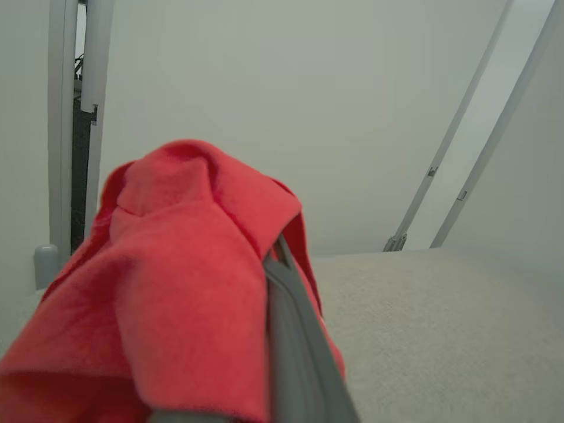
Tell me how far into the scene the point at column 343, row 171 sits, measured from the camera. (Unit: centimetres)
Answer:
around 84.0cm
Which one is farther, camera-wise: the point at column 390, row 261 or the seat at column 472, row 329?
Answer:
the point at column 390, row 261
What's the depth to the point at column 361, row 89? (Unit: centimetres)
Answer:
around 72.8cm
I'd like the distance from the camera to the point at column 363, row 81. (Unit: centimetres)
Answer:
around 71.9cm
